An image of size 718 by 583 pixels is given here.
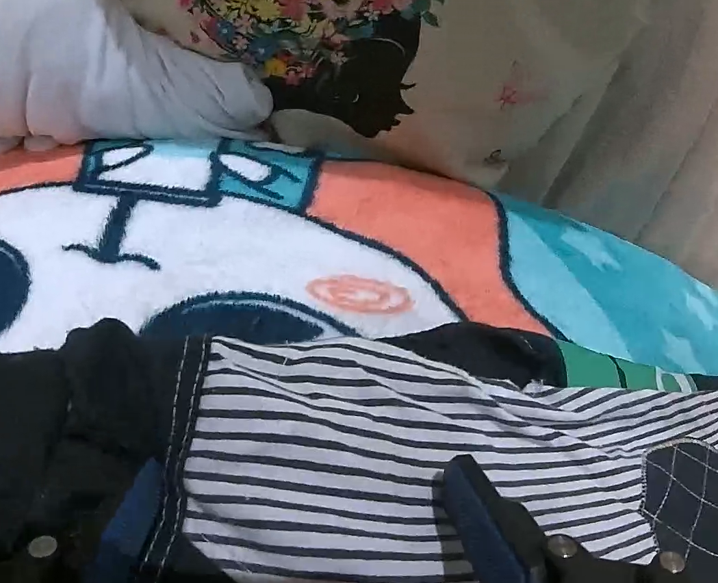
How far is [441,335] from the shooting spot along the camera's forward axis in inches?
6.43

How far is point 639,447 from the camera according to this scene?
145 millimetres

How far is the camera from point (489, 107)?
0.832 feet

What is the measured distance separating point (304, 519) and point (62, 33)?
29.8 centimetres

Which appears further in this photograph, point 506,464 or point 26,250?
point 26,250

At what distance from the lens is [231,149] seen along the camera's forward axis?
269 mm

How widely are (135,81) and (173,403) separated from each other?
9.09 inches

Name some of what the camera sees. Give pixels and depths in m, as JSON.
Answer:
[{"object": "grey plush pillow", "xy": [35, 63], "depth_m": 0.181}, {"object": "pants", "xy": [343, 432], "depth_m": 0.117}, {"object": "green striped cloth", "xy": [623, 374], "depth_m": 0.176}, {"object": "teal cartoon blanket", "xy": [617, 275], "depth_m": 0.289}, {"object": "floral cushion", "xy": [309, 1], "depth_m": 0.193}]

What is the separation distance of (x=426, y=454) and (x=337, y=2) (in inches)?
8.78

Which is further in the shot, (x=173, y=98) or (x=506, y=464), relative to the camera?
(x=173, y=98)

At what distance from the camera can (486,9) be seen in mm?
191

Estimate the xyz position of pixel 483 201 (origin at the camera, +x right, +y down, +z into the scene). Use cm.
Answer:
(9.2, -6.7, 29.5)

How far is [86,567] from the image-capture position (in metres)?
0.053

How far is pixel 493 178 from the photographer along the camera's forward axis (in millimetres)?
333

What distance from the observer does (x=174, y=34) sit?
226 millimetres

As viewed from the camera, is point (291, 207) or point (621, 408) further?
point (291, 207)

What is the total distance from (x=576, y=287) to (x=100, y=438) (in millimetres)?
272

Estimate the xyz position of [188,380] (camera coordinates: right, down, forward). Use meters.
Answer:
(-0.050, 0.025, 0.114)
